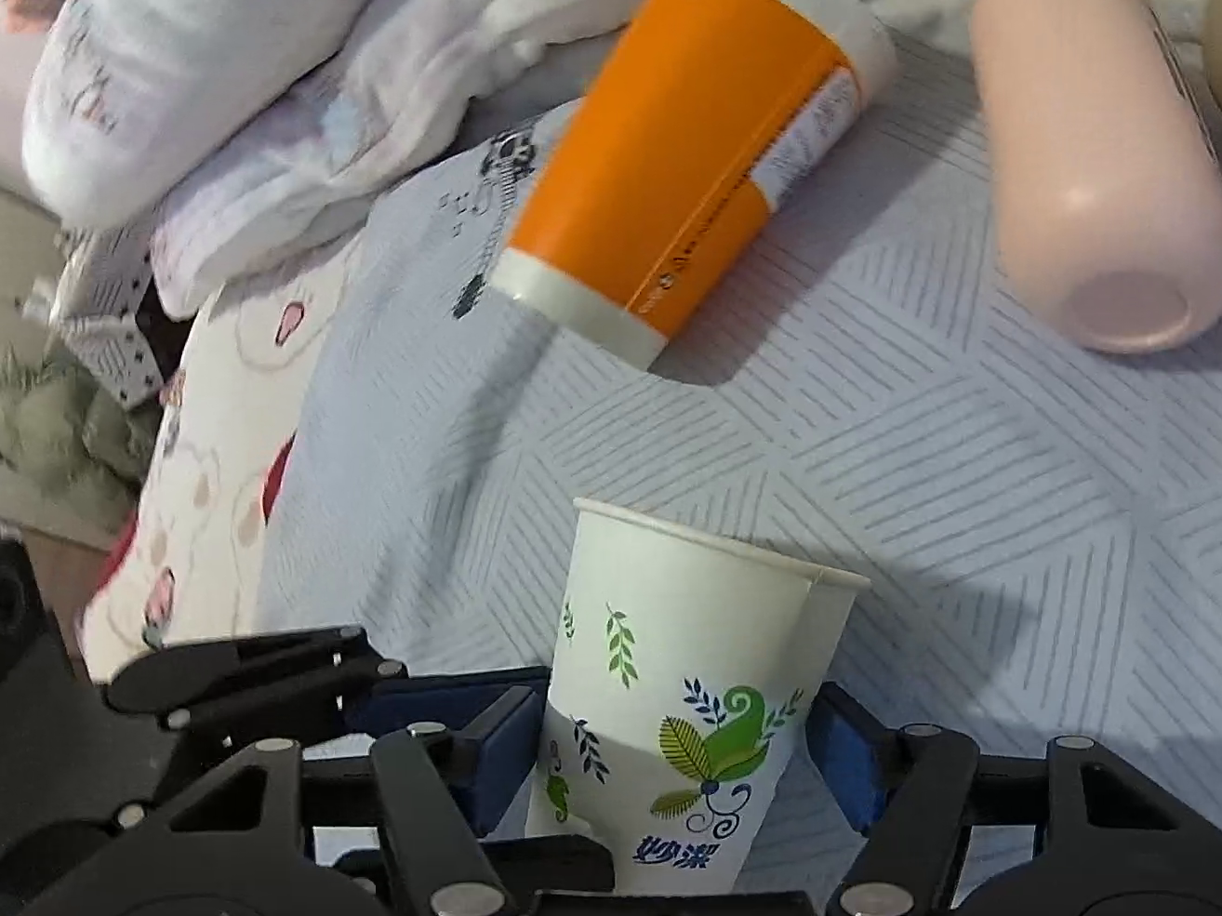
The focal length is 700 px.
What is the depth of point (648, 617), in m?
0.116
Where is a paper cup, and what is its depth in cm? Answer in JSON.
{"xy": [695, 648], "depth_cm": 11.4}
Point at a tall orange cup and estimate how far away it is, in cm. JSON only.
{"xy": [747, 60], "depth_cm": 15.9}
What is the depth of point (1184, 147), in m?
0.094
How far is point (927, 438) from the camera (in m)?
0.166
